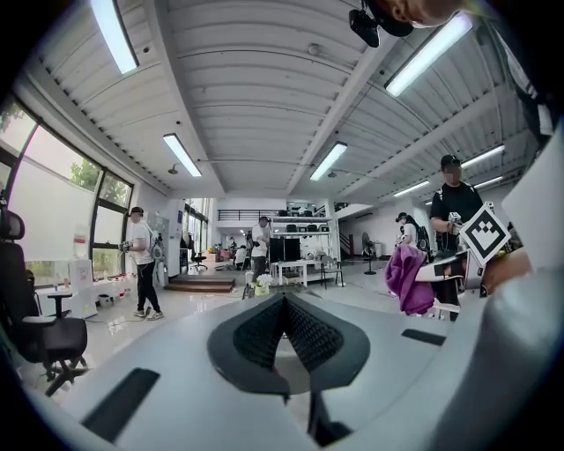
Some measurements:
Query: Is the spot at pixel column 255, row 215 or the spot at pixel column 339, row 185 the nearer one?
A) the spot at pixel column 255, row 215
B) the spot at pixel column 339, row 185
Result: B
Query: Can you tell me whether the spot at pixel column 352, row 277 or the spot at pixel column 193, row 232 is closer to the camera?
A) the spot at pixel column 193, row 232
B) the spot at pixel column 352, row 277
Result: B
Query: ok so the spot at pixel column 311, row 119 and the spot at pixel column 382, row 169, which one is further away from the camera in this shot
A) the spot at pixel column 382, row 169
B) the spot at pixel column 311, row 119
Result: A
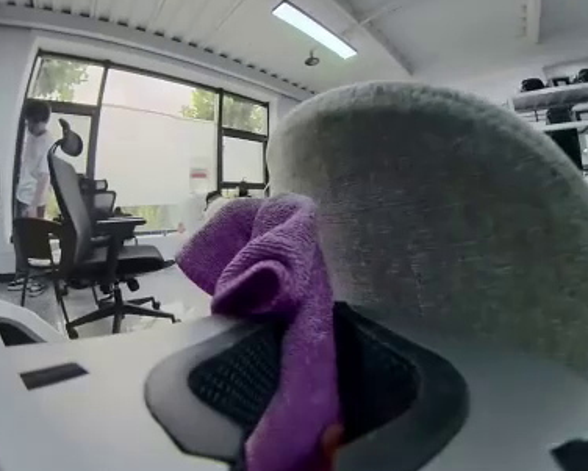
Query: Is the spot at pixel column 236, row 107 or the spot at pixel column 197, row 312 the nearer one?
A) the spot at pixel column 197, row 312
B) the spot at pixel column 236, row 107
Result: A
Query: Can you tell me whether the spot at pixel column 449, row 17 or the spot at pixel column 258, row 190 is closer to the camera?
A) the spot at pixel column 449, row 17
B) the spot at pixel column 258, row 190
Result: A
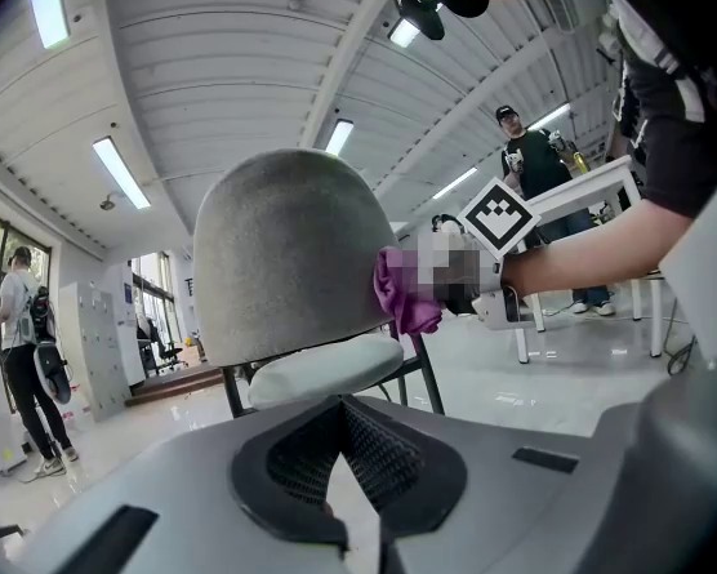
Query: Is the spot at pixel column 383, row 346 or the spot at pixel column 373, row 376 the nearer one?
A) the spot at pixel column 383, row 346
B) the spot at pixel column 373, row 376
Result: B
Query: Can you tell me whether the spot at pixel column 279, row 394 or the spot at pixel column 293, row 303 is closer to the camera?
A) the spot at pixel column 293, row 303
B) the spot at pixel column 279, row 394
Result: A
